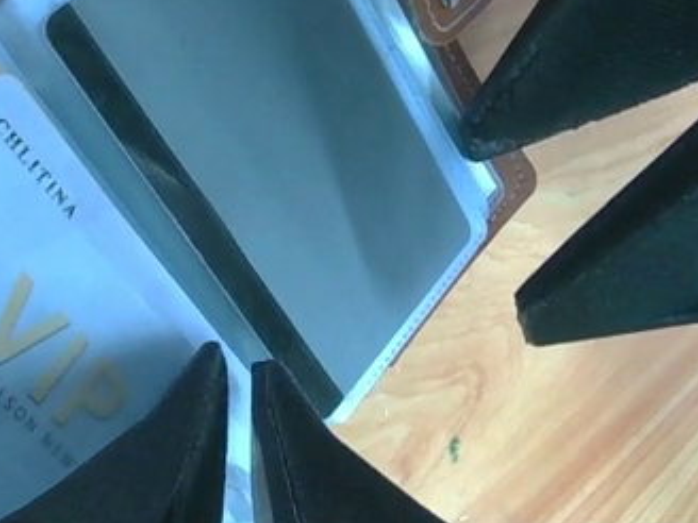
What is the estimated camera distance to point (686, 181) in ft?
0.454

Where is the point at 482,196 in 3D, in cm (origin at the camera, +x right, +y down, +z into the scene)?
(2.7, -1.4, 19.7)

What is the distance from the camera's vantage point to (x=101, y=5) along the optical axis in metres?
0.133

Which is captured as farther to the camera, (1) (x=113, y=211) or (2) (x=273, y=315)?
(2) (x=273, y=315)

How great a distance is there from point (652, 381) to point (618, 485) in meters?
0.031

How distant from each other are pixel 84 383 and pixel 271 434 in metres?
0.039

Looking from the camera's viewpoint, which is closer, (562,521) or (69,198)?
(69,198)

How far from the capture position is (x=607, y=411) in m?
0.253

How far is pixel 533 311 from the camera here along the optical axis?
159 mm

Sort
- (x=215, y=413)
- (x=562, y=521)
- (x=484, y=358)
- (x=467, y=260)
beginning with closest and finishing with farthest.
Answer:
1. (x=215, y=413)
2. (x=467, y=260)
3. (x=484, y=358)
4. (x=562, y=521)

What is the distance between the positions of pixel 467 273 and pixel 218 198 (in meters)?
0.081

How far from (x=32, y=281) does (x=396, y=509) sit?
0.066 meters

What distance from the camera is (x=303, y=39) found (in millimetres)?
159

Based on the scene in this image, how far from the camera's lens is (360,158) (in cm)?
17.0

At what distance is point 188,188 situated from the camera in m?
0.145

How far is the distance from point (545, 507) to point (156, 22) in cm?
16.0

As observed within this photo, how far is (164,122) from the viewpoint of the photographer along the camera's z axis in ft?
0.464

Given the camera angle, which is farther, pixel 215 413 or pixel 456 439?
pixel 456 439

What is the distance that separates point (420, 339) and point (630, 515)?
0.337ft

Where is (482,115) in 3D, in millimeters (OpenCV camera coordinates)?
(25, -28, 183)

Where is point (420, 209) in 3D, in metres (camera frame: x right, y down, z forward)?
(0.013, -0.010, 0.182)

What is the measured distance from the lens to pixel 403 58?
0.582 ft

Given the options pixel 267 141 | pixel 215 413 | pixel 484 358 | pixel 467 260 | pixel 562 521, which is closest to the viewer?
pixel 215 413
